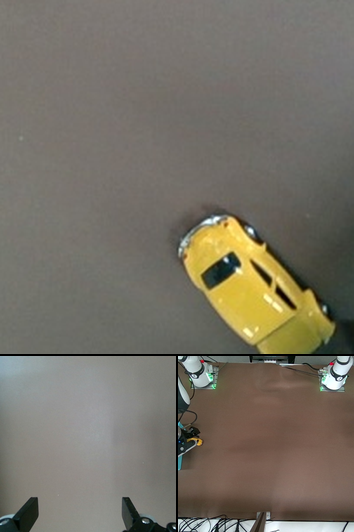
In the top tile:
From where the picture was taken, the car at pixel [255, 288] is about 399 millimeters away.
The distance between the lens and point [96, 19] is 380 millimeters.
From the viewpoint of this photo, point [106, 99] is 399 millimeters away.
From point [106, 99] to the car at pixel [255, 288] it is 140 millimeters.
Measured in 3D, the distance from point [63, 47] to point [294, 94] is 137 millimeters.
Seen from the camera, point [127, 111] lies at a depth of 400 millimeters.
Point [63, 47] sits 388 millimeters from the camera.
